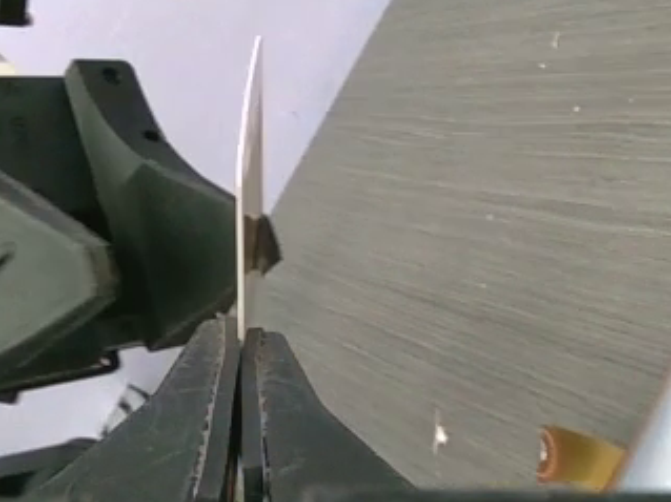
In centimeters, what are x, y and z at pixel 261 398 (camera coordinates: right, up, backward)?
(-0.9, -1.8, -10.9)

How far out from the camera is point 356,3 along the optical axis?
0.823m

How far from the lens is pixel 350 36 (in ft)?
2.707

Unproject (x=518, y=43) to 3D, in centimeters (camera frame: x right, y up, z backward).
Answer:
(11.3, 13.0, -57.9)

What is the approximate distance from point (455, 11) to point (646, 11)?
0.196 m

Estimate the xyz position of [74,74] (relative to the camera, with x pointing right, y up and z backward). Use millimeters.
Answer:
(-86, 58, -293)

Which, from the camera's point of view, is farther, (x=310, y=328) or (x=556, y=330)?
(x=310, y=328)

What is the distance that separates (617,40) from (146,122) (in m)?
0.309

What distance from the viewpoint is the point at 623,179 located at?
0.443 meters

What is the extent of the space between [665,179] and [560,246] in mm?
59

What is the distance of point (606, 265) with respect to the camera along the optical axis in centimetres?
42.4

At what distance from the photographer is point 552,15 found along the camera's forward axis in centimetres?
56.2

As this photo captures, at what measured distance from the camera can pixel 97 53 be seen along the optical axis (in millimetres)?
729

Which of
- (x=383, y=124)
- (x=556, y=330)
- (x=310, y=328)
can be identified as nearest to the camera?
(x=556, y=330)

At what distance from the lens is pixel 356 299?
57.6 centimetres

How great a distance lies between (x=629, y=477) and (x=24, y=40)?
0.574 metres

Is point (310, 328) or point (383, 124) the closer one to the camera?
point (310, 328)

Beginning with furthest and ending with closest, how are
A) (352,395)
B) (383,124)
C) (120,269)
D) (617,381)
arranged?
1. (383,124)
2. (352,395)
3. (617,381)
4. (120,269)

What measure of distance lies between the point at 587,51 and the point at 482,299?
0.154 m

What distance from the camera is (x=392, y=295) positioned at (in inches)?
21.53

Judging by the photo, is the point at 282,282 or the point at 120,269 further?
the point at 282,282

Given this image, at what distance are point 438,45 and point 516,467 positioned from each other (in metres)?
0.354

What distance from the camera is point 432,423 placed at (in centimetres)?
46.3
